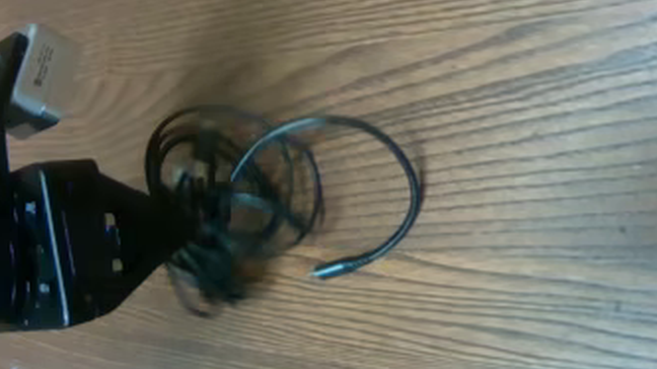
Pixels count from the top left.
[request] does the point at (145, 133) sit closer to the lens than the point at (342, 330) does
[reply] Nope.
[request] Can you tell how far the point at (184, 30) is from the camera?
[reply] Approximately 44.6 cm.
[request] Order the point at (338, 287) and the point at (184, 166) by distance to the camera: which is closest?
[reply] The point at (338, 287).
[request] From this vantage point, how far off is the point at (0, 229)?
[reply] Approximately 26.4 cm.
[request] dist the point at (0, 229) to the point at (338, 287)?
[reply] Approximately 19.2 cm.
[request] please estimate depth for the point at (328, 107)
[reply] Approximately 38.5 cm.
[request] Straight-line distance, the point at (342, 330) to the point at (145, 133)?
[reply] Approximately 20.8 cm.
